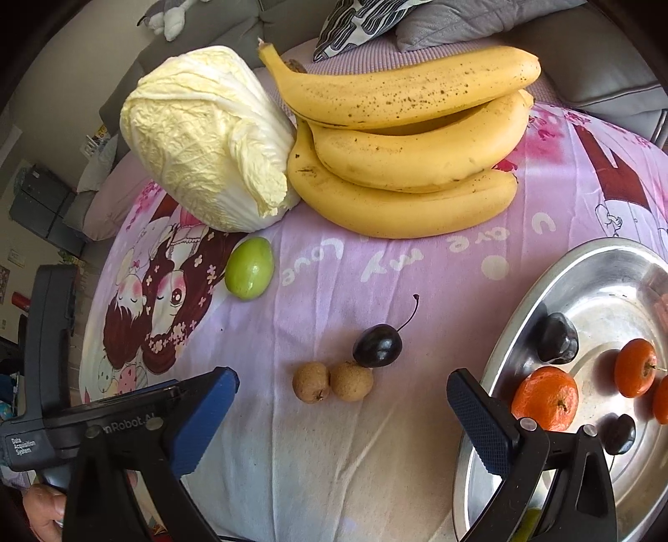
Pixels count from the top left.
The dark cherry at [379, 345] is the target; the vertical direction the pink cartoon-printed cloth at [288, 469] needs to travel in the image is up.
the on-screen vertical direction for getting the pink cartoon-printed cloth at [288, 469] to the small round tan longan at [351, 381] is up
